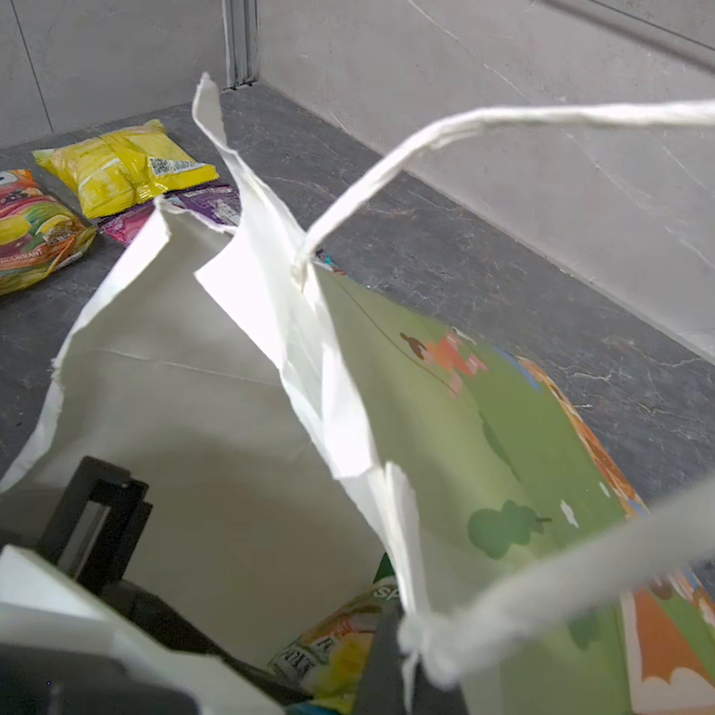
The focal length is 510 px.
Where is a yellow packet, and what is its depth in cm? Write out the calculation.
Pixel: (124, 166)
Endpoints: (116, 130), (136, 205)
Size in pixels = sqrt((136 - 116)^2 + (205 - 130)^2) = 78 px
Real size ≈ 7.8 cm
Depth = focal length * real size / size in pixels = 510 * 7.8 / 78 = 51.0 cm
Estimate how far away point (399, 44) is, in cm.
61.3
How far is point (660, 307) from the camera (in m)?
0.550
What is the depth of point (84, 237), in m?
0.443
